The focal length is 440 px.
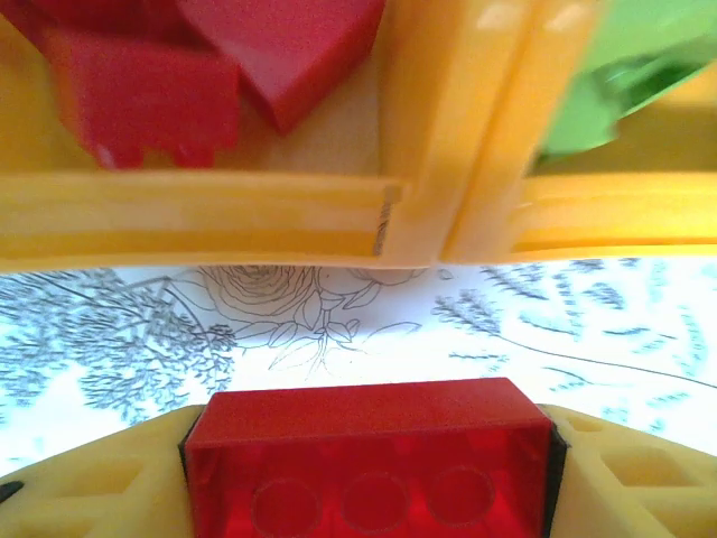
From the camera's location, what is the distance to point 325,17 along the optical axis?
10.1 cm

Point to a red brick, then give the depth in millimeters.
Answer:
(368, 454), 71 millimeters

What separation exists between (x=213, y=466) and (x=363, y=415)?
2.5 centimetres

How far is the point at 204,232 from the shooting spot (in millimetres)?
98

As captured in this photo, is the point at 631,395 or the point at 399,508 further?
the point at 631,395

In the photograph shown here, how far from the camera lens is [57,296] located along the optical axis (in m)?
0.130

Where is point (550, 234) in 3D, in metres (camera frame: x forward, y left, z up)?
(0.107, -0.046, 0.009)

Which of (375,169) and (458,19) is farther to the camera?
(375,169)

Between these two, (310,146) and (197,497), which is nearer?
(197,497)

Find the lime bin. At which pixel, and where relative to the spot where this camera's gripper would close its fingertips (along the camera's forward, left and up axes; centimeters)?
(627, 213), offset (1.1, -6.2, 4.8)

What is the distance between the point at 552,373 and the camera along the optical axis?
0.495 feet

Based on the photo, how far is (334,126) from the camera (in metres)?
0.133

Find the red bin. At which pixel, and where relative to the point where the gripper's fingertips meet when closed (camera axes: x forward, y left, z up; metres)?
(191, 213), offset (0.000, 0.039, 0.046)

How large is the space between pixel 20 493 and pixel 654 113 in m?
0.188

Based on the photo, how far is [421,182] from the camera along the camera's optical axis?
0.087m

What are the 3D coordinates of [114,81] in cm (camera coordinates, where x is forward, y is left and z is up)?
(8.1, 4.6, 3.5)

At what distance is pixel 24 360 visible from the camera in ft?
0.428

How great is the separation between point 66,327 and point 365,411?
0.106 m

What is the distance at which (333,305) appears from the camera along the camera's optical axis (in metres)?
0.140
